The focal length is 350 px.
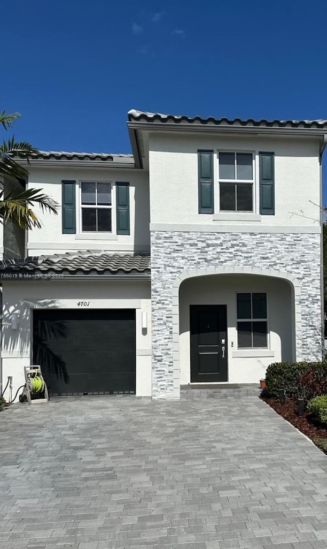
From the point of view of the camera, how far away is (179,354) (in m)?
9.56

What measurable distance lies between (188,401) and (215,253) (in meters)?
4.00

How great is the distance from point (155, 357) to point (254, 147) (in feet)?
21.0

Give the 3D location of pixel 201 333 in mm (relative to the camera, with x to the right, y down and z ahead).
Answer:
(1139, 1785, 10727)

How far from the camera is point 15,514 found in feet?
13.9

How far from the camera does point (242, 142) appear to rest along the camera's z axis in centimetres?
991

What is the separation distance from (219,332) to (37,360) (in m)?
5.33

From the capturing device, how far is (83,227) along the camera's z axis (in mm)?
12130

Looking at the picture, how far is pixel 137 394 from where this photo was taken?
31.8 ft

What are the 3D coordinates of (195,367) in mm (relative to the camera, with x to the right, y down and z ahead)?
(954, 2801, 10652)

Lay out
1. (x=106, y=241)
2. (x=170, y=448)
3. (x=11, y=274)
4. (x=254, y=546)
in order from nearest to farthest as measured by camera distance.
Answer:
(x=254, y=546) → (x=170, y=448) → (x=11, y=274) → (x=106, y=241)

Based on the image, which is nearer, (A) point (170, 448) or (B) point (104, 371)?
(A) point (170, 448)

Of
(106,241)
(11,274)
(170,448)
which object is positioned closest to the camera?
(170,448)

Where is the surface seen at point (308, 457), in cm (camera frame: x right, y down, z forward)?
(233, 295, 573)

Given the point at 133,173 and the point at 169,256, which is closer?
the point at 169,256

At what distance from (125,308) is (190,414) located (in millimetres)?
3335

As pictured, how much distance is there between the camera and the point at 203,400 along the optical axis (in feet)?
30.4

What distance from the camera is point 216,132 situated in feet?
31.4

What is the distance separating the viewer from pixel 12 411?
28.2 feet

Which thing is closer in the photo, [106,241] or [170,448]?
[170,448]

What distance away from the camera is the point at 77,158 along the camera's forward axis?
11.8 m

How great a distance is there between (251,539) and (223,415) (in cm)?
437

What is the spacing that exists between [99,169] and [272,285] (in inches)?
270
